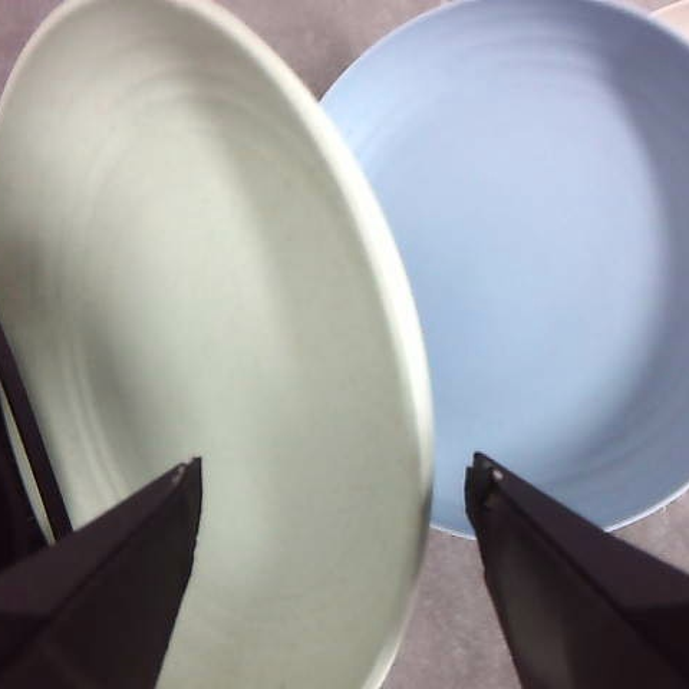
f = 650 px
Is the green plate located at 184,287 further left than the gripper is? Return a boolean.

true

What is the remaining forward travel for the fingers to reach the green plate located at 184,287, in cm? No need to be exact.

7

